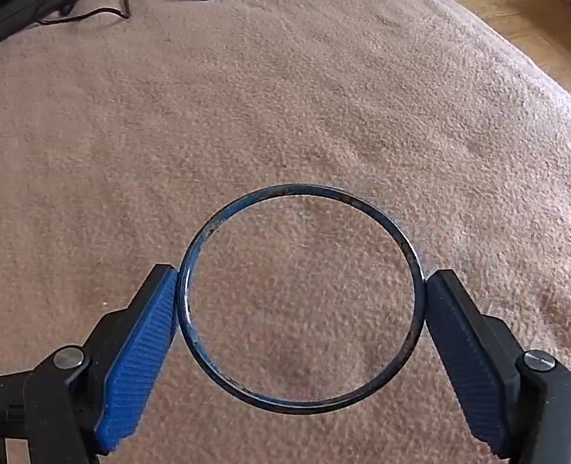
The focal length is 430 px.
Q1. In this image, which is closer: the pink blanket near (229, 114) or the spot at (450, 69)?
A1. pink blanket near (229, 114)

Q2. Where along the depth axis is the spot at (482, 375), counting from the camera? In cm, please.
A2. 7.6

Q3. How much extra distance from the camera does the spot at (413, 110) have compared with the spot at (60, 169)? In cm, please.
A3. 4.2

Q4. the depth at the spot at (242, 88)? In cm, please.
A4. 25.7

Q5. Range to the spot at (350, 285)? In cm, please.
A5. 19.2

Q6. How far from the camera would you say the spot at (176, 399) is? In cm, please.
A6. 15.9

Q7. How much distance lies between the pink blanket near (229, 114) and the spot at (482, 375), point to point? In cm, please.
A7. 20.8

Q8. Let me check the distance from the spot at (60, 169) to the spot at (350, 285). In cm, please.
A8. 16.6

